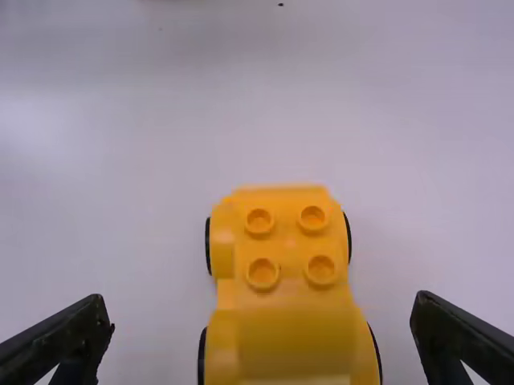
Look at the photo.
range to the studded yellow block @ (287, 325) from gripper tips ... 1.1 centimetres
